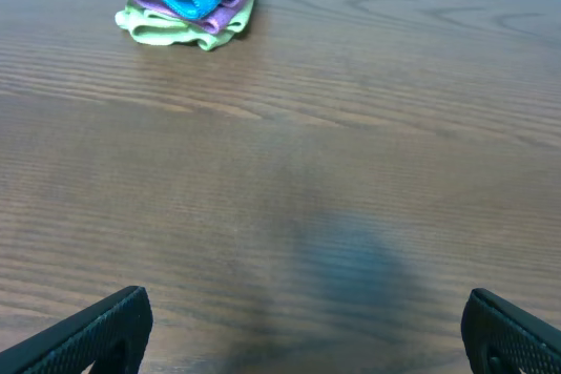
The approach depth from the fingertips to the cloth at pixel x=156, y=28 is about 11.8 in.
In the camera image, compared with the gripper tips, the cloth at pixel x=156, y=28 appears higher.
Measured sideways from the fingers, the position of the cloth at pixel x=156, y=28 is 5.8 in left.
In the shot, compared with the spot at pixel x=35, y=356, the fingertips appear higher.
